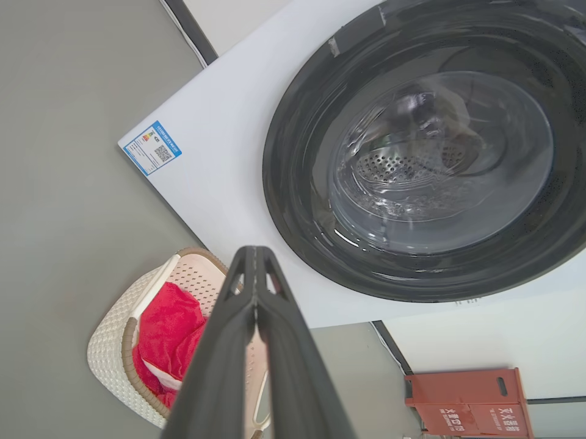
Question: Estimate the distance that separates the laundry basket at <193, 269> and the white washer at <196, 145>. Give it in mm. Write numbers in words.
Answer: Two hundred eleven millimetres

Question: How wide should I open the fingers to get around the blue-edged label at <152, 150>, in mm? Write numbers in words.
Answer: Sixty-four millimetres

